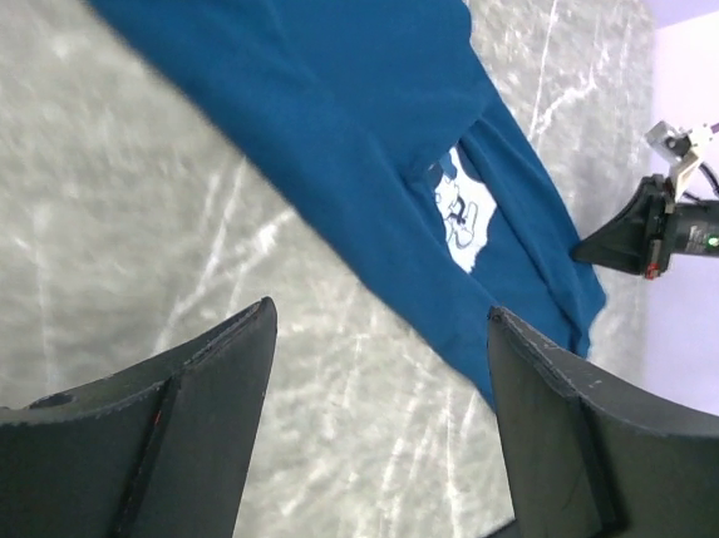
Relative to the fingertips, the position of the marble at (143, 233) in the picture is higher.
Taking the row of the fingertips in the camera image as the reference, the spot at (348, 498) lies below it.
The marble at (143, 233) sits 156mm from the gripper's fingertips.
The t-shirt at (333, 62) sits 223mm from the gripper's fingertips.
